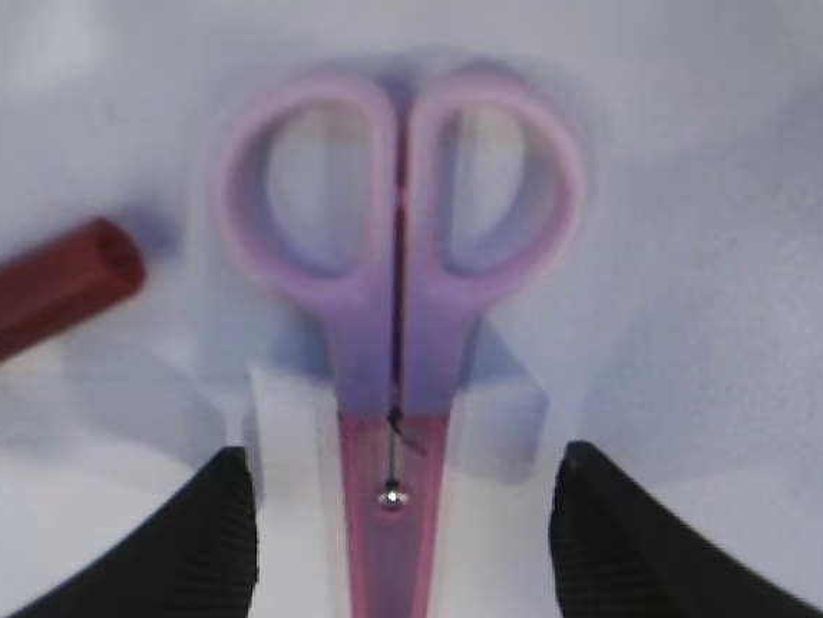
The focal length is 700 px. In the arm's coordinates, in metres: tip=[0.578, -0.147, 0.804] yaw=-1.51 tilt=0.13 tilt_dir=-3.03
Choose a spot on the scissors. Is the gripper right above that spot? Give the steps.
Scissors: at (399, 316)
Spot straight below the gripper: (400, 458)
Offset right in the picture ≈ 0.000 m
Offset up in the picture ≈ 0.026 m
Picture right, in the arm's axes = (cos(yaw), sin(yaw)) = (cos(-1.51), sin(-1.51)) = (0.061, -0.998)
Picture up, in the arm's axes = (-sin(yaw), cos(yaw)) = (0.998, 0.061)
Move = offset right · picture right + offset up · picture up = 0.000 · (0.061, -0.998) + 0.026 · (0.998, 0.061) = (0.026, 0.002) m
New position = tip + move = (0.578, -0.147) + (0.026, 0.002) = (0.604, -0.145) m
Distance to move = √(0.026² + 0.002²) = 0.026 m
Lined up (within 0.02 m)? 0.026 ≥ 0.02, so no
